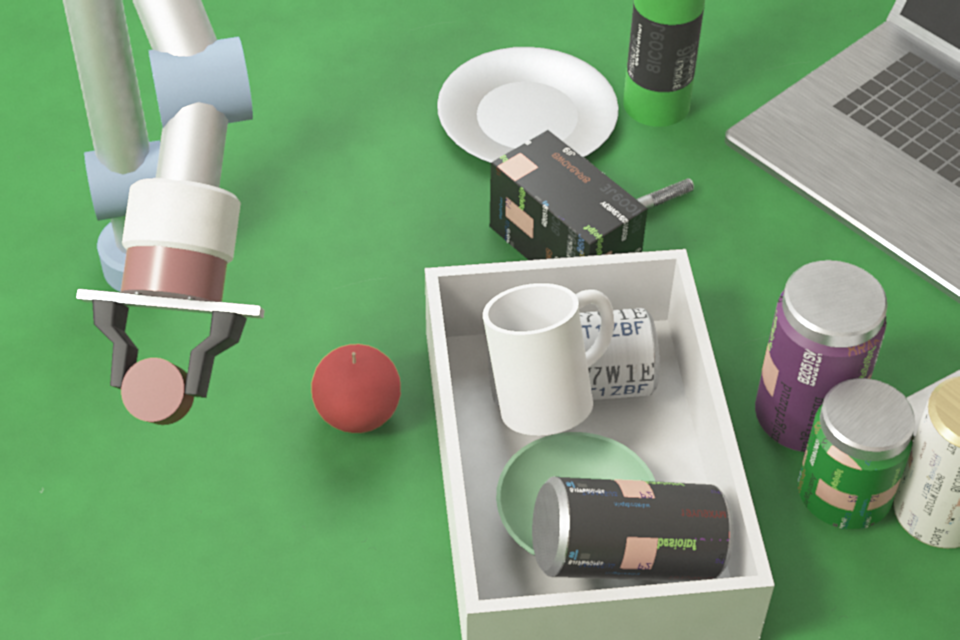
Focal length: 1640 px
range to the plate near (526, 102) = 58.0 inches
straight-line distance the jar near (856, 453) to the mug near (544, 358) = 8.7 inches
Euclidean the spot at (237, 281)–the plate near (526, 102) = 12.6 inches
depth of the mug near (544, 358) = 44.0 inches
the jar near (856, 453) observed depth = 43.9 inches
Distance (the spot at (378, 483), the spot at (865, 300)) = 14.7 inches
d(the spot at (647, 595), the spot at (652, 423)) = 8.2 inches
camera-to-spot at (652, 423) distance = 48.8 inches
